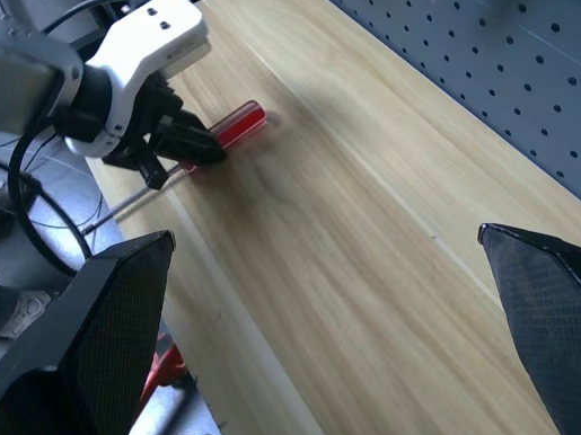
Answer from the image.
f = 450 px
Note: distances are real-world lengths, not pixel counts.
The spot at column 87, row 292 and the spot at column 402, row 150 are 12.5 inches apart.
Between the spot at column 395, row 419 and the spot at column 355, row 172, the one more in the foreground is the spot at column 395, row 419.
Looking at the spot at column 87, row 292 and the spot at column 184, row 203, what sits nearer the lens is the spot at column 87, row 292.
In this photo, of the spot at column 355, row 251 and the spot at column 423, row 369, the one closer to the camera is the spot at column 423, row 369.
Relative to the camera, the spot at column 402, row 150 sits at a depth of 14.0 inches.
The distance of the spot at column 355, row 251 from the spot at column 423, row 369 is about 3.5 inches.
